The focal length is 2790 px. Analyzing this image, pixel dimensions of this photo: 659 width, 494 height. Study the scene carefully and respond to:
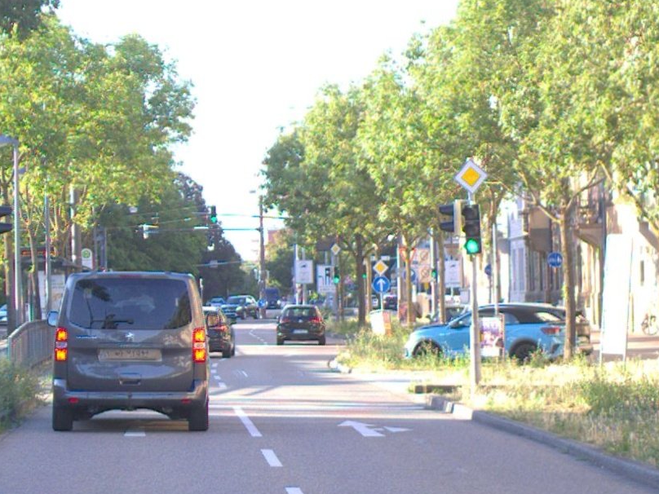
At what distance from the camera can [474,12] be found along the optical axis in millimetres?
72172

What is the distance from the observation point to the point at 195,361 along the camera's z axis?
31.9m

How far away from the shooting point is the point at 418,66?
245ft

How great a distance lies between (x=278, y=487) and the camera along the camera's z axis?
22.7 m

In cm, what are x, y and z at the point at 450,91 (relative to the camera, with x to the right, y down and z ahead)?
(268, -344, 6261)

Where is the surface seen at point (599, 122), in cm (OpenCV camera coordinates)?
(451, -206, 4705)

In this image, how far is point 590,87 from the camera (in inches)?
1999

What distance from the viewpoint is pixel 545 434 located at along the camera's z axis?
31502 mm

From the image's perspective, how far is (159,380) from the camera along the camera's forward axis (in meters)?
31.8

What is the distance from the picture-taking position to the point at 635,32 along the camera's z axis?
155 feet

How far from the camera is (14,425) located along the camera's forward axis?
99.5 ft

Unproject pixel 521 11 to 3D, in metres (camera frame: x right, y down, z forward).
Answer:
(4.06, -4.95, 59.55)
